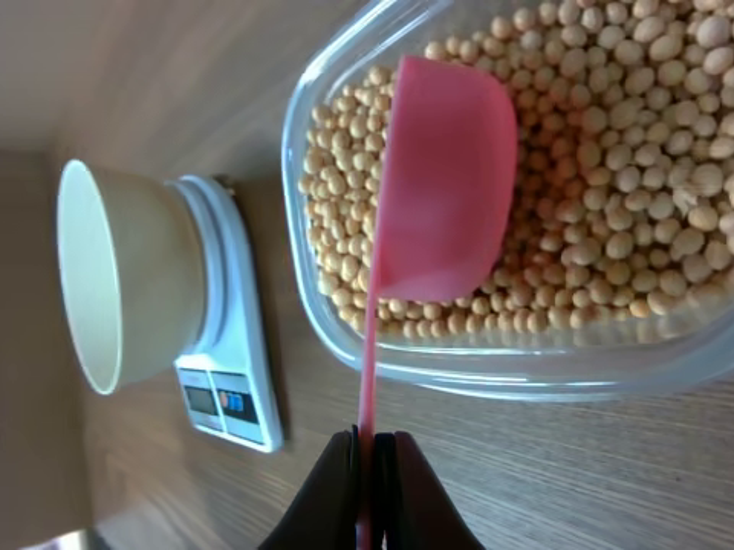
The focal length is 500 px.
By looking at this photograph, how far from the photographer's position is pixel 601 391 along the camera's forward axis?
0.373ft

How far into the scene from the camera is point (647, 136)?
132 millimetres

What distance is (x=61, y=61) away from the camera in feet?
2.275

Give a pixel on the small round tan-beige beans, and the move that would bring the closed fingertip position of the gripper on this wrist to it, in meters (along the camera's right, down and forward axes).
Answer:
(624, 170), offset (0.069, -0.063, 0.039)

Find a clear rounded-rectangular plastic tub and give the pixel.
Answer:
(532,372)

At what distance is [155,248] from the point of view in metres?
0.313

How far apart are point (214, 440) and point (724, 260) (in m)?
0.455

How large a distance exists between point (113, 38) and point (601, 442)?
0.663 m

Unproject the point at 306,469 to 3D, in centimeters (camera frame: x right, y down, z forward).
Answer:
(-4.2, 13.7, 35.0)

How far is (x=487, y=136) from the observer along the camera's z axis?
0.425 feet

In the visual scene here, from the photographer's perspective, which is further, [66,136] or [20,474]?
[20,474]

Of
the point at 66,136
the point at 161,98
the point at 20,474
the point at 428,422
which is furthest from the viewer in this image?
the point at 20,474

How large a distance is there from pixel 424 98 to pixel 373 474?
9.2 cm

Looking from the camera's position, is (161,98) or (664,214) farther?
(161,98)

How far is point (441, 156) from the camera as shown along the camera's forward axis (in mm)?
127

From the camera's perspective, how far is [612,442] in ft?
0.592

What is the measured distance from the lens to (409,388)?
0.857 ft

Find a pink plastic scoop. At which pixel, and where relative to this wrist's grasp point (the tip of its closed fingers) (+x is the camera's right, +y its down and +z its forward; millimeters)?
(441, 184), offset (18, -58, 32)

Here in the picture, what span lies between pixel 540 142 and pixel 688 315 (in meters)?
0.063

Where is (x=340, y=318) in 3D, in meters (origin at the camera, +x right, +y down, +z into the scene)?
(-0.010, 0.016, 0.183)
